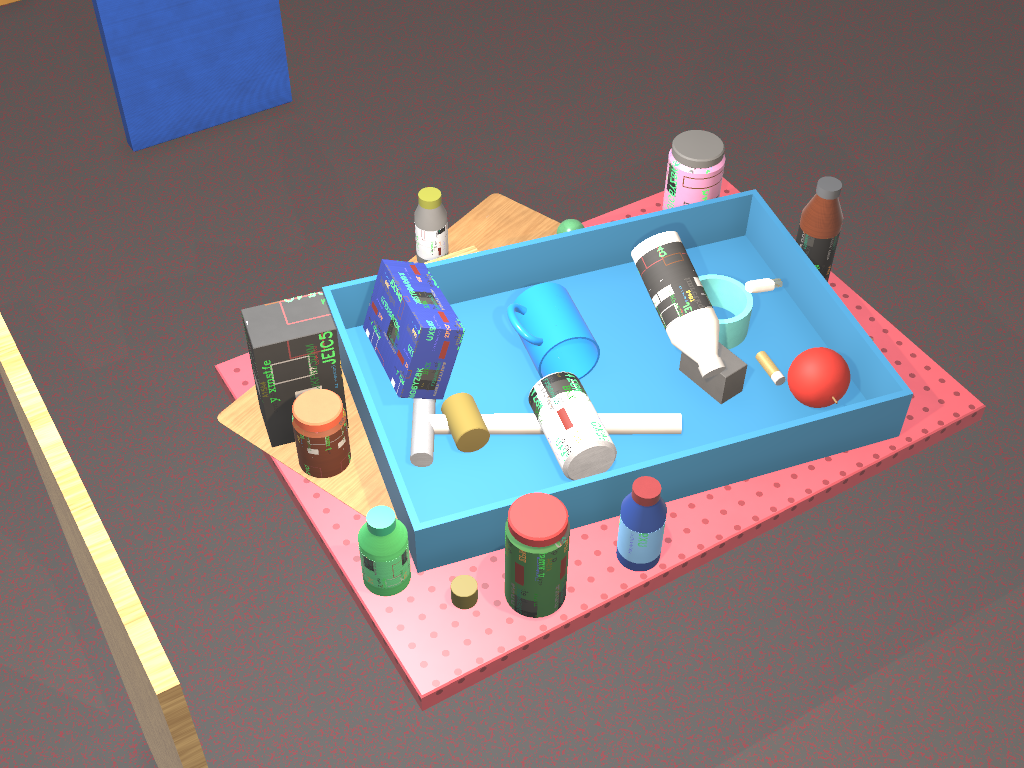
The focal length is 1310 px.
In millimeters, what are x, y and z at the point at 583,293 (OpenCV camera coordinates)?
(94, -120, 1731)

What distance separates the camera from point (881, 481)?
250.0 centimetres

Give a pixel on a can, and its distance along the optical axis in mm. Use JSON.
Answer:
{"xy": [572, 426], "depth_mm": 1484}

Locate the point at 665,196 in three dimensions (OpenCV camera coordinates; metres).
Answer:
(0.209, -0.256, 1.787)

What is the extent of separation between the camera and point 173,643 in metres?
2.24

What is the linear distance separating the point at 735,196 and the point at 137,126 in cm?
187.3

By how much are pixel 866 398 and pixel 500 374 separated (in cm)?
44.9

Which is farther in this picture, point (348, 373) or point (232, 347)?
point (232, 347)

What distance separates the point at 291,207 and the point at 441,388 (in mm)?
1620

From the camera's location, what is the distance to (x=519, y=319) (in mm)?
1618

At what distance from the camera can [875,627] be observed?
7.464 feet

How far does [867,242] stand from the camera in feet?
9.78

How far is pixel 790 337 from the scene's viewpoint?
167.7 cm

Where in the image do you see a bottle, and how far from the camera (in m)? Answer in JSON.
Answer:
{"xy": [821, 225], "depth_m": 1.650}

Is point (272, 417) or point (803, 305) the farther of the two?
point (803, 305)

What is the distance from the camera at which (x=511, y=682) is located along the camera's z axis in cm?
219.5

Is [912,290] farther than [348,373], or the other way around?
[912,290]

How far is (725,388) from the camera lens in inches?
62.07

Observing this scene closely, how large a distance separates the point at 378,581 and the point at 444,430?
228 millimetres
